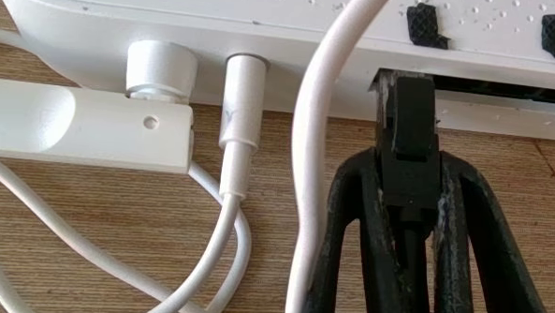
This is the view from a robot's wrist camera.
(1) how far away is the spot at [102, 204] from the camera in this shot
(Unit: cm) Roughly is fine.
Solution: 16 cm
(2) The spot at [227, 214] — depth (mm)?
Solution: 138 mm
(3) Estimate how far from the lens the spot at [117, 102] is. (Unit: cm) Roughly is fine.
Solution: 14 cm
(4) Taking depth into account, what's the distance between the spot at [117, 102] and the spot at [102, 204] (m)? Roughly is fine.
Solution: 0.04 m
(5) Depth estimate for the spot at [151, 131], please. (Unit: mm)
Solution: 139 mm
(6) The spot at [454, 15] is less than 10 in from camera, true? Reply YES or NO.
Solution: YES
